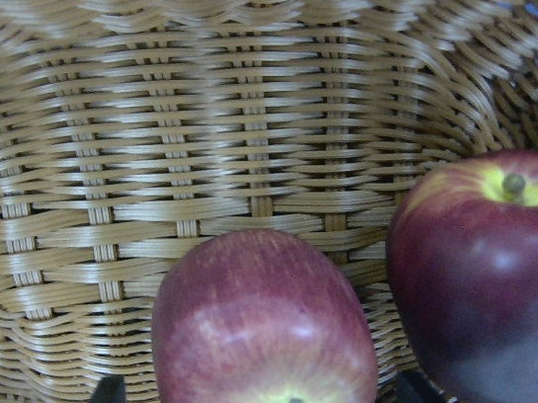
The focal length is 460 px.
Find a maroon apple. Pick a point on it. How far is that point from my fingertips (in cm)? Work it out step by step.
Where the fingertips would meet: at (257, 385), depth ≈ 16.0 cm
Maroon apple: at (267, 370), depth ≈ 13.0 cm
Forward = object depth − fingertip depth = 13.0 − 16.0 = -3.0 cm
Right of the fingertips ≈ 0.0 cm
Down from the fingertips ≈ -1.5 cm
Total distance = √(forward² + right² + down²) = √((-3.0)² + 0.0² + (-1.5)²) = 3.4 cm
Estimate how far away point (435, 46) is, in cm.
17.6
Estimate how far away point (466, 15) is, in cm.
15.8
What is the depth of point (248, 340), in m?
0.130
